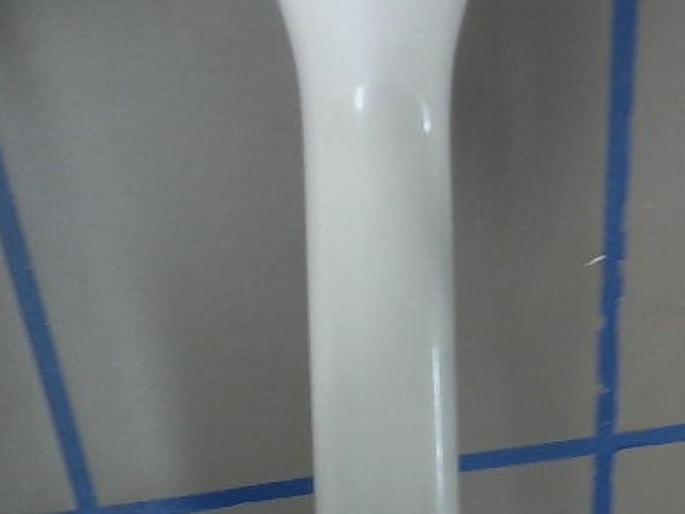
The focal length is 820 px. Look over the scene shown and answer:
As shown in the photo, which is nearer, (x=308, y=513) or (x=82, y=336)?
(x=82, y=336)

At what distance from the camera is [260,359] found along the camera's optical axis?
13.74 inches

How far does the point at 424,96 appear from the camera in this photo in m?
0.130

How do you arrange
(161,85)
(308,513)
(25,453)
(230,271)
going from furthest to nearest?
(308,513), (25,453), (230,271), (161,85)

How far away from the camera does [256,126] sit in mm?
313

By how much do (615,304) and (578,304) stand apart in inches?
0.64

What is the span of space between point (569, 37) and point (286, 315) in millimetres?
153

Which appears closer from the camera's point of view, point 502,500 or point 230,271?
point 230,271

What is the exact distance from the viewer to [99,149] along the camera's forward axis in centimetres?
31.2

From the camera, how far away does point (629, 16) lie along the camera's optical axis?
0.310m

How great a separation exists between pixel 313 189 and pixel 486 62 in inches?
7.74

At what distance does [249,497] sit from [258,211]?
0.140m

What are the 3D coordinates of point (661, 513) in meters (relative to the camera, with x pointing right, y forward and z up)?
(0.155, 0.396, -0.125)

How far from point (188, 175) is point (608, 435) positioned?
222mm

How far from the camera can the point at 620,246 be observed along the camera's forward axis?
1.125 ft

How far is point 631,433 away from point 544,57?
0.178m

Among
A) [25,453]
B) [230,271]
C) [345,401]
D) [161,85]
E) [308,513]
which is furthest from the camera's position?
[308,513]

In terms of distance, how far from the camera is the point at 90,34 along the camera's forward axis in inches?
11.69

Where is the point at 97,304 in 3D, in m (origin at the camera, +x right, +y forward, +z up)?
(-0.101, 0.334, -0.020)

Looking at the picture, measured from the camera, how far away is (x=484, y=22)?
1.006ft

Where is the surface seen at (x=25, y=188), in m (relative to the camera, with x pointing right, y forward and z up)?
(-0.122, 0.315, 0.026)

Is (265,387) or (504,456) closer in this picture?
(265,387)

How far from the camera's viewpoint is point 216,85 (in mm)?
307
